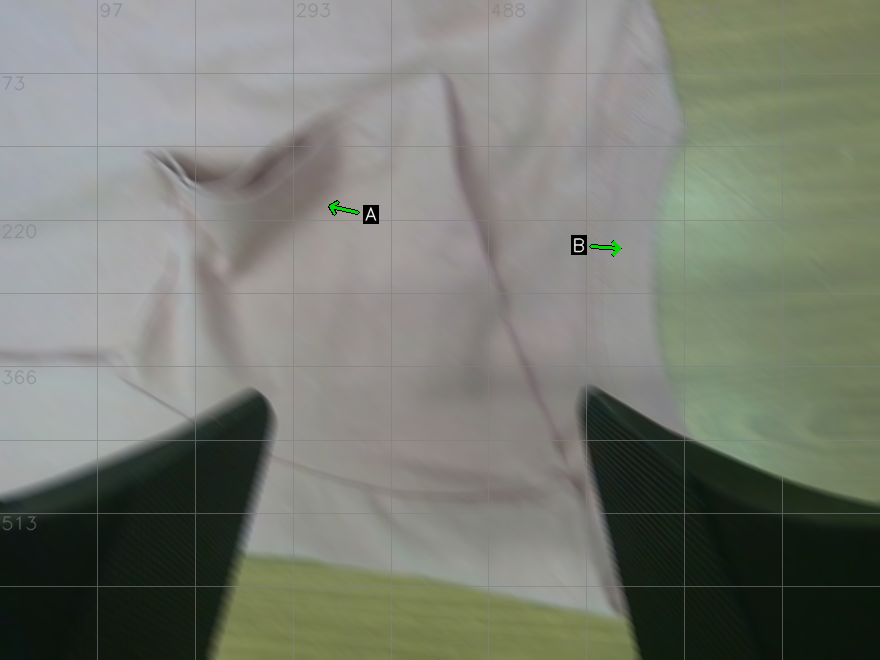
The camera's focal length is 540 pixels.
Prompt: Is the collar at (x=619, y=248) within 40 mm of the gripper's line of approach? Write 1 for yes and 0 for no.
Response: 0

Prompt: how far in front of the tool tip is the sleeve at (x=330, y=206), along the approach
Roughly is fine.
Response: 122 mm

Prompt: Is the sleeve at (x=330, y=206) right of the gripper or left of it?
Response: left

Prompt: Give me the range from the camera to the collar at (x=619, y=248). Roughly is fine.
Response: 226 mm

